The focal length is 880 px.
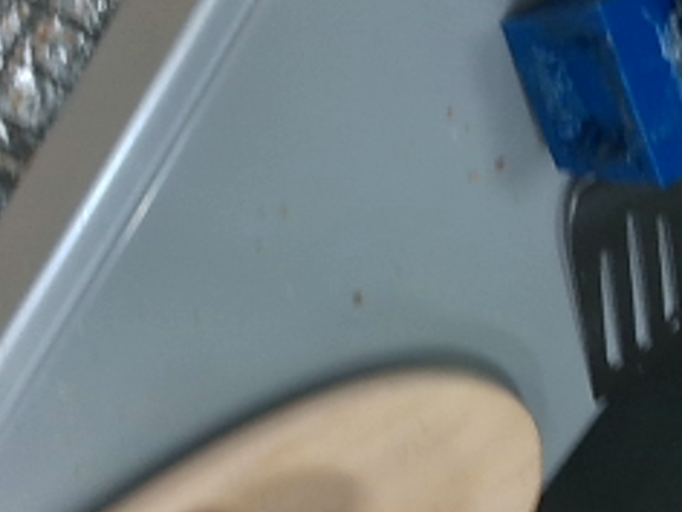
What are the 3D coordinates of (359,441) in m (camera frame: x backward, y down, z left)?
(-0.222, 0.047, -0.005)

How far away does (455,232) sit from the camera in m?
0.226

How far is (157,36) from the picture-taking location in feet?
0.594

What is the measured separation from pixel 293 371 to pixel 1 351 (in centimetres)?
6.9

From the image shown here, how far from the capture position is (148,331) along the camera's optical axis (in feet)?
0.662

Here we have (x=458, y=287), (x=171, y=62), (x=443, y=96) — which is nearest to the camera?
(x=171, y=62)

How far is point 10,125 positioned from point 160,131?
0.179 metres

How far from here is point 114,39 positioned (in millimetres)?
185

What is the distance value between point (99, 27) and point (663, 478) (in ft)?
1.043

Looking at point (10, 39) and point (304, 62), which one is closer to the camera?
point (304, 62)

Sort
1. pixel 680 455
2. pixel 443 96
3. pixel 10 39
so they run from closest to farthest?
pixel 443 96 → pixel 10 39 → pixel 680 455

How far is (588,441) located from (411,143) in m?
0.287

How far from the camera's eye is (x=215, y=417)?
219mm

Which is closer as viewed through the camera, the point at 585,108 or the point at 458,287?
the point at 585,108

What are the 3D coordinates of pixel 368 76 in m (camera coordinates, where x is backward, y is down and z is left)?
(-0.197, -0.040, -0.006)

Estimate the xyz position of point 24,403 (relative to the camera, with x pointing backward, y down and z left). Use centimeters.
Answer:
(-19.7, 3.2, 7.0)

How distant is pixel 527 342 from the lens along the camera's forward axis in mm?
257

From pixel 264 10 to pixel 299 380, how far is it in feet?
0.305

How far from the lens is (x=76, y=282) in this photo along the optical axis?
0.190m

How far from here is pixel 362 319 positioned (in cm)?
22.6

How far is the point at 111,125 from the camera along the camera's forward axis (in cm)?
18.3
